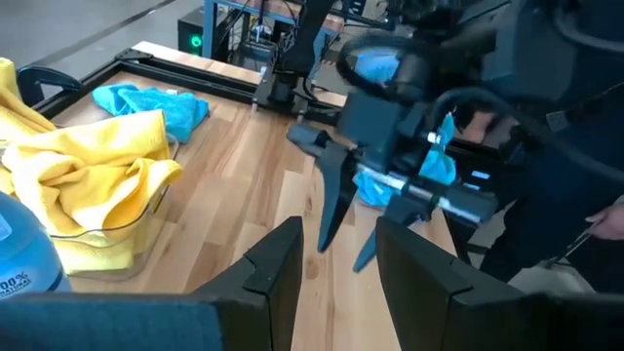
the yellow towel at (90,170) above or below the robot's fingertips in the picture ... above
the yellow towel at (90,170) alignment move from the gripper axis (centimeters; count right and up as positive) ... (-25.1, -5.1)
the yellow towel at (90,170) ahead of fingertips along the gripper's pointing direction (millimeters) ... 221
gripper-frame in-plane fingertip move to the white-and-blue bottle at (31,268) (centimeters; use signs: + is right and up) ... (-18.9, -6.6)
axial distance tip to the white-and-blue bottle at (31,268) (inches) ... 2.7
